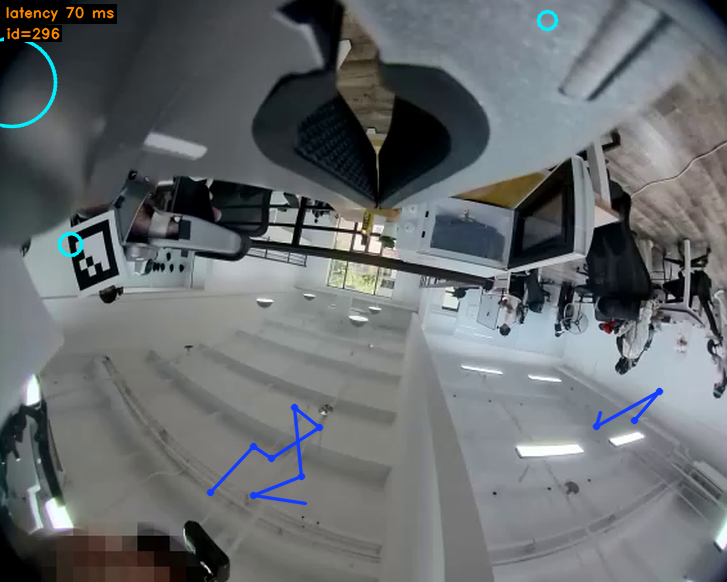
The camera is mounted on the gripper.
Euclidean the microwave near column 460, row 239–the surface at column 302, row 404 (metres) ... 4.00
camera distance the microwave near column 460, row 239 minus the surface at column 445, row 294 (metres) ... -4.58
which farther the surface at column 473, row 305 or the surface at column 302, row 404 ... surface at column 473, row 305
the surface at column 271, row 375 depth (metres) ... 3.98
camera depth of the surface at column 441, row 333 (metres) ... 5.27
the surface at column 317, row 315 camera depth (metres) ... 6.21
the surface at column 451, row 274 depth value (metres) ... 1.35
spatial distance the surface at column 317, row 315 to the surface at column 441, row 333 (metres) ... 3.89
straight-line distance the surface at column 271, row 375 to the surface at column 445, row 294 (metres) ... 4.96
